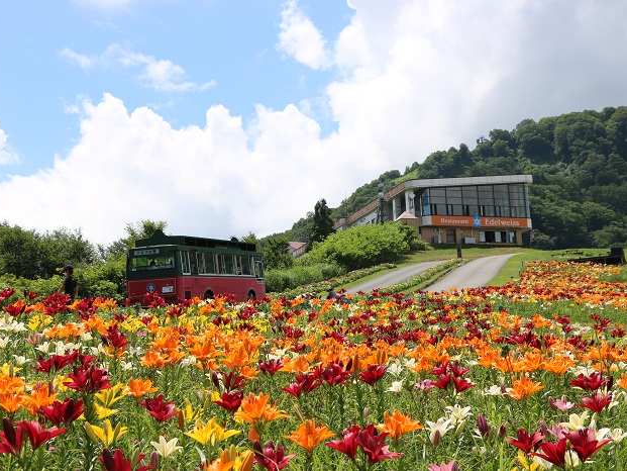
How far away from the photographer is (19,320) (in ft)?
18.5

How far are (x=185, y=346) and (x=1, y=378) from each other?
7.49 ft

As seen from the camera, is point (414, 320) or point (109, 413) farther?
point (414, 320)

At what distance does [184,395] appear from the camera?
3578mm

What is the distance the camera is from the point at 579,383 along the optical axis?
9.45ft

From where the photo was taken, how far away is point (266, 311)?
9389mm

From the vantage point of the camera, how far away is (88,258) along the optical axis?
50.9m

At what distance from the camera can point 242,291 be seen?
2277cm

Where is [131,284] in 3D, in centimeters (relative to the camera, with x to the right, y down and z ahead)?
(-661, 178, 1978)

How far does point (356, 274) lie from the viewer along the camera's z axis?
41607 mm

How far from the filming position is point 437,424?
8.09 feet

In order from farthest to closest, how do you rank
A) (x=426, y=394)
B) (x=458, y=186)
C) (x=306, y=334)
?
(x=458, y=186) → (x=306, y=334) → (x=426, y=394)

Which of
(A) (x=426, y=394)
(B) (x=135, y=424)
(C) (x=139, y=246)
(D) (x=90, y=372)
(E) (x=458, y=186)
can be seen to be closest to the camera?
(D) (x=90, y=372)

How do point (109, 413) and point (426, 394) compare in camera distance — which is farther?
point (426, 394)

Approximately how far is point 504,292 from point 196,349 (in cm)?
1153

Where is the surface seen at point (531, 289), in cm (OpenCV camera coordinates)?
(604, 150, 1487)

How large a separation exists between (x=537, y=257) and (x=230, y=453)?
144 feet

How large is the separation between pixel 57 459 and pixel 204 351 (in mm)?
896

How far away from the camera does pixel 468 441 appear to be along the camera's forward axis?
2.96 m

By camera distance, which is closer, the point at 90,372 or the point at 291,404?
the point at 90,372

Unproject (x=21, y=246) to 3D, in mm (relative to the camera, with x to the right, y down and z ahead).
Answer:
(-23701, 868, 44325)

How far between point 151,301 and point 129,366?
4.01 m

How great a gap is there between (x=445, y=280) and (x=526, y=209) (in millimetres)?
49094
